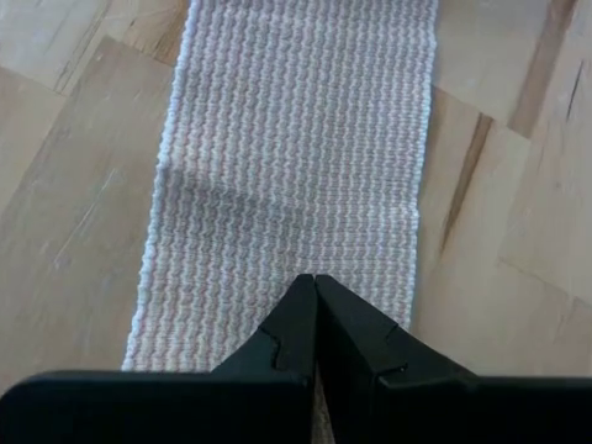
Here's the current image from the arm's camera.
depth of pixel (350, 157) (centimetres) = 11.0
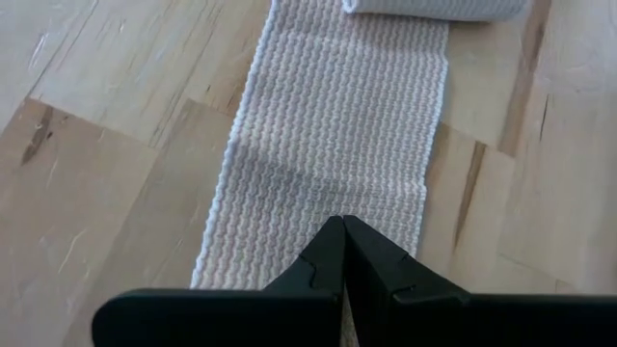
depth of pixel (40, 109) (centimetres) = 9.7
